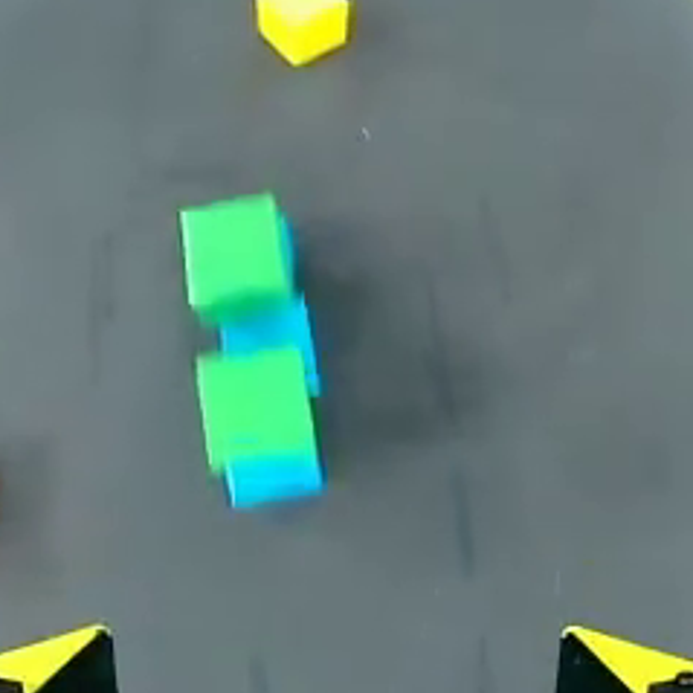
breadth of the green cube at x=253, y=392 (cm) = 3.0
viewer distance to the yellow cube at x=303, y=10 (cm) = 22.3
